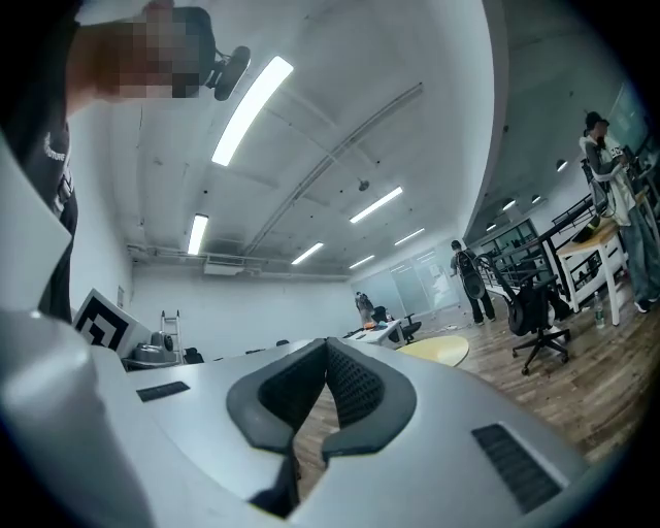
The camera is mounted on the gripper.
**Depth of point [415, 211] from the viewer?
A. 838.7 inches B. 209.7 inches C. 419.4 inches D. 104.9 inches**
B. 209.7 inches

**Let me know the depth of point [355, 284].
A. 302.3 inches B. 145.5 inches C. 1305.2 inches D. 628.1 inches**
A. 302.3 inches

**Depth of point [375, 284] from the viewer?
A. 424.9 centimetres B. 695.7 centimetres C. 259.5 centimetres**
B. 695.7 centimetres

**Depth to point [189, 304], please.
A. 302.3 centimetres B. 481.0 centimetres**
A. 302.3 centimetres

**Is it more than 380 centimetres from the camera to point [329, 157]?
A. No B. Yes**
A. No

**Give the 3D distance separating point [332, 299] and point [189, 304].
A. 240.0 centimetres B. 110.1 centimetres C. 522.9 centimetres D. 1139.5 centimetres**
C. 522.9 centimetres

